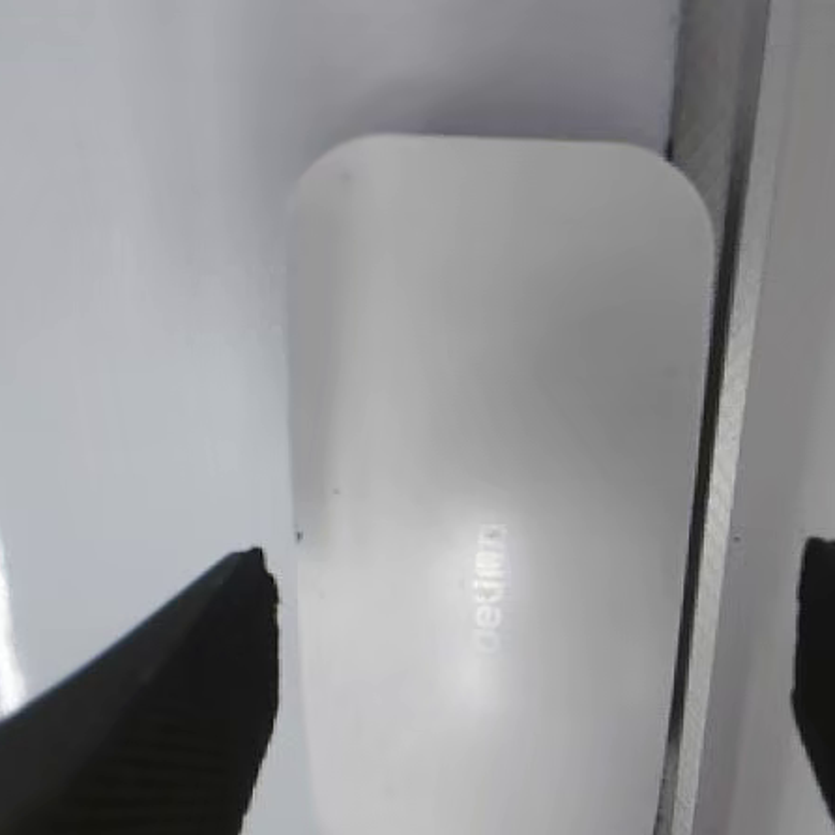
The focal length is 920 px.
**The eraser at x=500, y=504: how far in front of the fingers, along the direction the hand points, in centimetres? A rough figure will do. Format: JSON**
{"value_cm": 3}

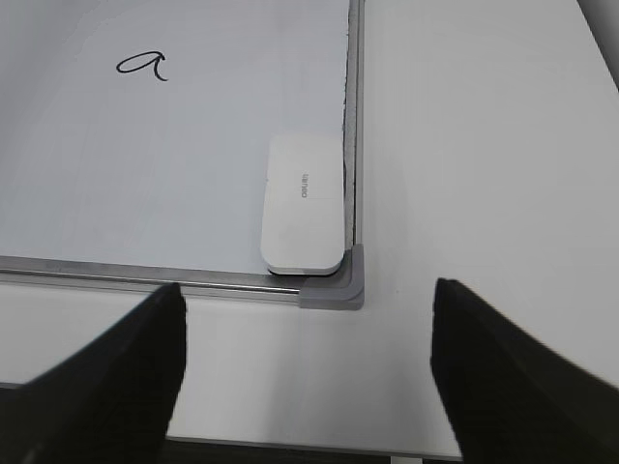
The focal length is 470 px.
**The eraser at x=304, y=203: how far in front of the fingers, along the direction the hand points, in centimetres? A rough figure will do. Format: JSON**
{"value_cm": 23}

